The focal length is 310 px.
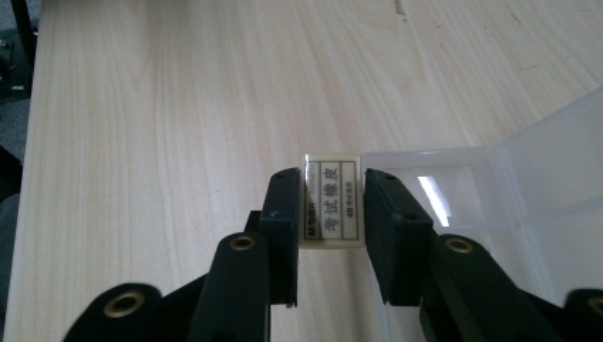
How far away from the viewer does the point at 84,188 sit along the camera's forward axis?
17.8 cm

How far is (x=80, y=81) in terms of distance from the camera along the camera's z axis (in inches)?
8.18

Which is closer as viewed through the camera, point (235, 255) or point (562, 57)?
point (235, 255)

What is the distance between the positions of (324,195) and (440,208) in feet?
0.339

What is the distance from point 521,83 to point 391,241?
19.8 cm

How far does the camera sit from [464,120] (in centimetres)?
19.5

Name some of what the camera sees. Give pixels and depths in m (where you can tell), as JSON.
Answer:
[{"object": "open clear plastic box", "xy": [498, 200]}, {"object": "small white eraser", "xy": [329, 207], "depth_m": 0.097}]

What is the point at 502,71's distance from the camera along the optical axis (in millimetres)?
210

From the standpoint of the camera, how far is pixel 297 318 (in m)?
0.152

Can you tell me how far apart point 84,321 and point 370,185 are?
0.073m

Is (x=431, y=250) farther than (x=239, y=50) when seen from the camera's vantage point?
No

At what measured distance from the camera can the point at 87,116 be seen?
0.647ft

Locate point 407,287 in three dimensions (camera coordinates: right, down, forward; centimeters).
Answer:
(2.6, 2.8, 7.4)

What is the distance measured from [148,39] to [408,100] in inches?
7.43

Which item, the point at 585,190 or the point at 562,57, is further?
the point at 562,57

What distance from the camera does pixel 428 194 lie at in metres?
0.176

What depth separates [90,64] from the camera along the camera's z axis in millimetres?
214

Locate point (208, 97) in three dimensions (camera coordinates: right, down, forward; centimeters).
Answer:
(-6.1, -4.8, 20.2)
